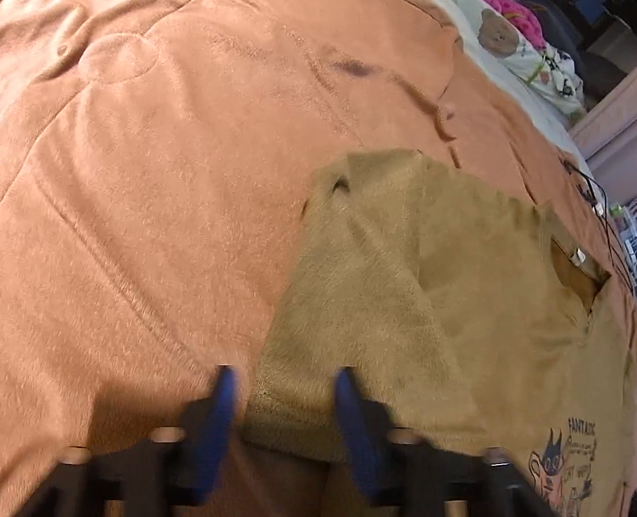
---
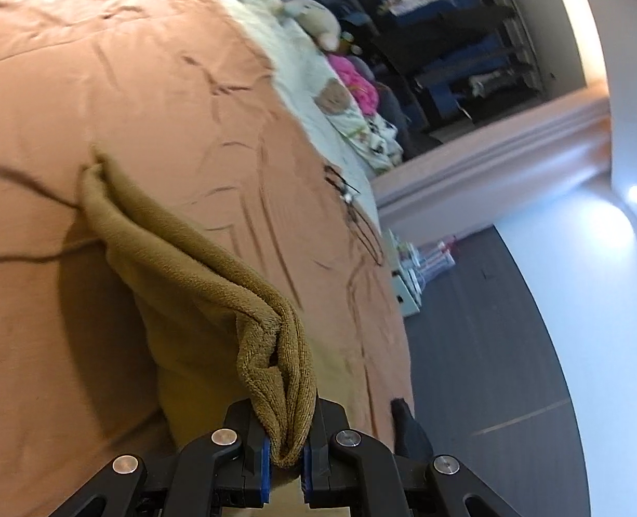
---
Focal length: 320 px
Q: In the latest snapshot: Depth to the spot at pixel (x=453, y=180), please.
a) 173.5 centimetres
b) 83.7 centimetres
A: a)
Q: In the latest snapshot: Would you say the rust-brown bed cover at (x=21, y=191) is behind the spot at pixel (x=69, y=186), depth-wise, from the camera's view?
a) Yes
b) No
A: b)
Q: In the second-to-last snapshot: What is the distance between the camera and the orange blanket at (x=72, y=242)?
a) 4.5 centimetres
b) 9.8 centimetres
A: b)
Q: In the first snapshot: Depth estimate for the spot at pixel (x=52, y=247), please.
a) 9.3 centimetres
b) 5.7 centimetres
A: a)
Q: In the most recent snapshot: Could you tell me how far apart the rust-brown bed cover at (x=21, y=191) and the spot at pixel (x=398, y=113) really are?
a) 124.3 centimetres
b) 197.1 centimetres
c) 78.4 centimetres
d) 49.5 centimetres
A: b)
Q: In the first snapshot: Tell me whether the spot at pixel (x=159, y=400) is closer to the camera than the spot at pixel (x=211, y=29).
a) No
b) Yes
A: b)
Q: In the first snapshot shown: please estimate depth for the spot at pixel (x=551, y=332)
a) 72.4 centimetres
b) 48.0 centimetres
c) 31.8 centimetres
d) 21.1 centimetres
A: d)
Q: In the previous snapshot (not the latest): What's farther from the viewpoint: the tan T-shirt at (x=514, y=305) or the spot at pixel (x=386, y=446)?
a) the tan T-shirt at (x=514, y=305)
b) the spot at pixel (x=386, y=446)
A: a)
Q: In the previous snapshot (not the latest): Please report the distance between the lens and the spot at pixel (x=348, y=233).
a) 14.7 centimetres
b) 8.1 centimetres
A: a)
